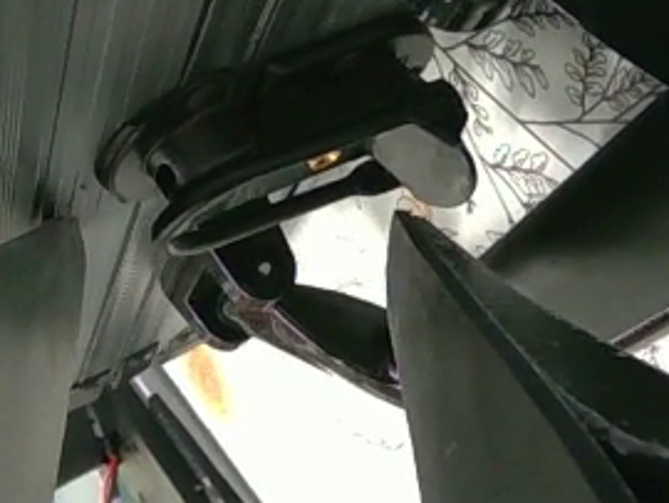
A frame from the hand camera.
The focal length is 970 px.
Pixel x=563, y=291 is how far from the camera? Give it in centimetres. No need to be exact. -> Around 15 centimetres.
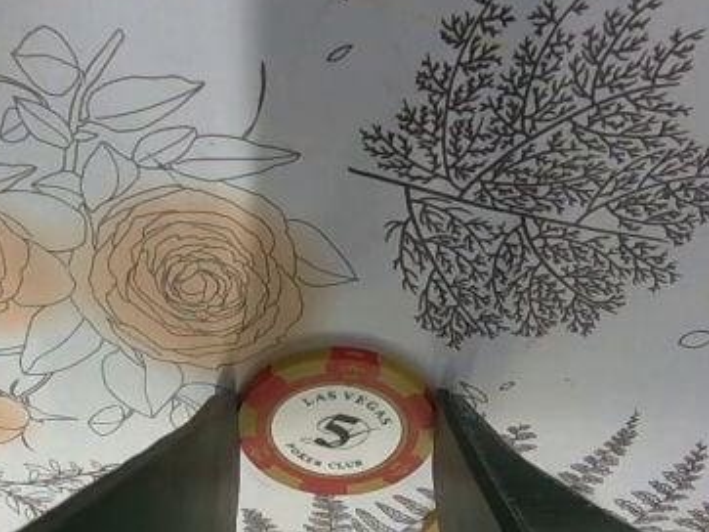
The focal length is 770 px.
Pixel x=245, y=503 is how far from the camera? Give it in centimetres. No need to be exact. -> Around 17 centimetres.
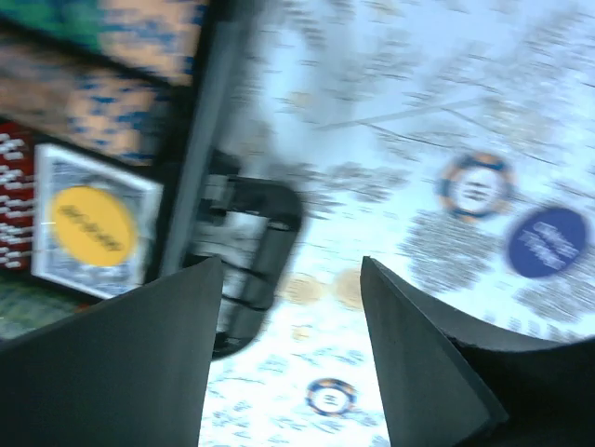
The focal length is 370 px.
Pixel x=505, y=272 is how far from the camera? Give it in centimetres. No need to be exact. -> Around 23 centimetres.
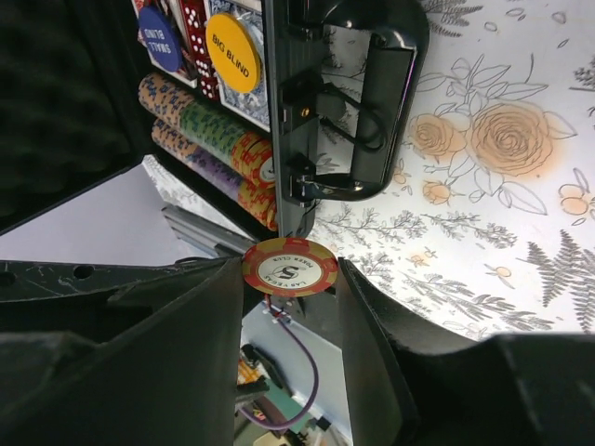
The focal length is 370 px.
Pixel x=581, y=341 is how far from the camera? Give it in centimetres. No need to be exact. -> Around 3 centimetres.
